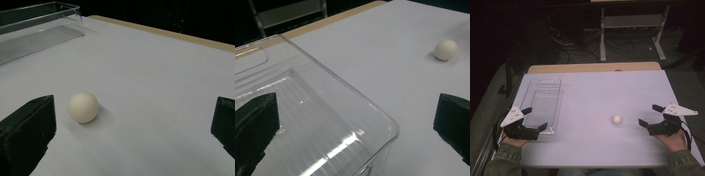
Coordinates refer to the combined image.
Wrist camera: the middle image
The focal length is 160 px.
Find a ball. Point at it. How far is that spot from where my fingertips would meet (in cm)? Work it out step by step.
Where the fingertips would meet: pixel (355, 98), depth ≈ 11.4 cm
Ball: pixel (446, 49), depth ≈ 31.2 cm
Forward = object depth - fingertip depth = 31.2 - 11.4 = 19.8 cm
Right of the fingertips ≈ 19.5 cm
Down from the fingertips ≈ -8.4 cm
Straight-line distance = √(forward² + right² + down²) = √(19.8² + 19.5² + (-8.4)²) = 29.0 cm
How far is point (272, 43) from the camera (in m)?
0.283
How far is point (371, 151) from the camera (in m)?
0.206
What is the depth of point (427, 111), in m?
0.247
